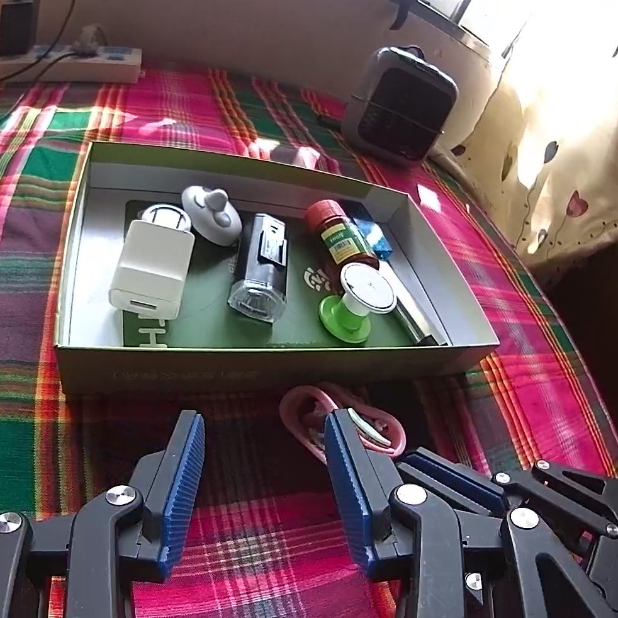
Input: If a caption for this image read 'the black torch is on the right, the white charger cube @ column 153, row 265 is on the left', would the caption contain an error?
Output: no
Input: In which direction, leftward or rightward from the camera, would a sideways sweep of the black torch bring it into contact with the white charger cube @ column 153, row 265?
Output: leftward
